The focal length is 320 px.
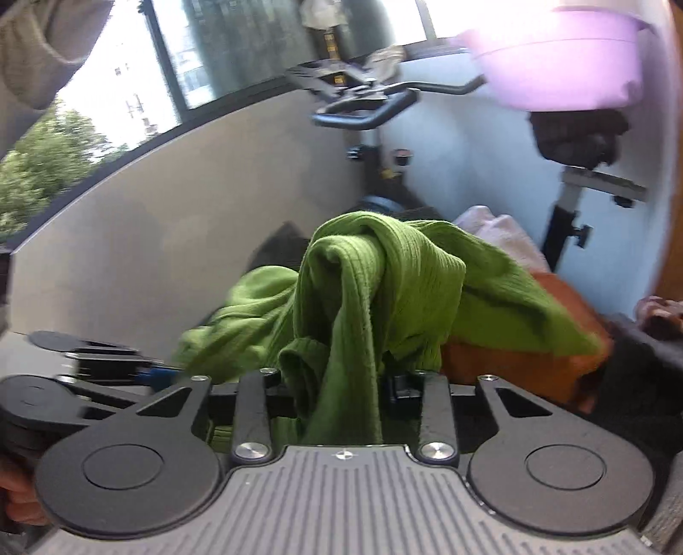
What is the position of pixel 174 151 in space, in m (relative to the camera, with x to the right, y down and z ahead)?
(-0.546, -0.425, 0.848)

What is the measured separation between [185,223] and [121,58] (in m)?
0.710

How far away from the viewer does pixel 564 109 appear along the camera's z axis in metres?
0.377

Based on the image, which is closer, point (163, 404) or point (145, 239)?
point (163, 404)

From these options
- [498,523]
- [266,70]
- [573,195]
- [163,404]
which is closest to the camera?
[498,523]

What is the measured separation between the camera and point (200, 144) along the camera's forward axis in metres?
0.898

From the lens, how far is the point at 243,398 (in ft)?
0.257

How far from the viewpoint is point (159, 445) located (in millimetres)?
52

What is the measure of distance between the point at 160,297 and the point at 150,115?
660 millimetres

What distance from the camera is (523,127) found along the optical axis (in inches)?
28.42

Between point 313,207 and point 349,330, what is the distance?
122.4 cm

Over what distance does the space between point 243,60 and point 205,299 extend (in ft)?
3.277

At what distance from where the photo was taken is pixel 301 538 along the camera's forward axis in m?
0.036

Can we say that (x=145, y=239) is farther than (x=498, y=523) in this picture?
Yes

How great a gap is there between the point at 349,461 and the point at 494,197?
108.1 centimetres

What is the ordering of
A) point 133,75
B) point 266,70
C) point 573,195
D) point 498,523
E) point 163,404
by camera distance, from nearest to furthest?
1. point 498,523
2. point 163,404
3. point 573,195
4. point 133,75
5. point 266,70

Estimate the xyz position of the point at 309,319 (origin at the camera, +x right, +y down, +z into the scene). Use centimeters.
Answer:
(-1.2, 1.2, 10.6)

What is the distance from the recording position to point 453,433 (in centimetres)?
6.3

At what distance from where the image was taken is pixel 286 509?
42 mm

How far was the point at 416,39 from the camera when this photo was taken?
932mm

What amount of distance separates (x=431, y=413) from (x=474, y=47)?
1.994 ft

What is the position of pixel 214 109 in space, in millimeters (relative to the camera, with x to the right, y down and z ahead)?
(-486, -650, 982)
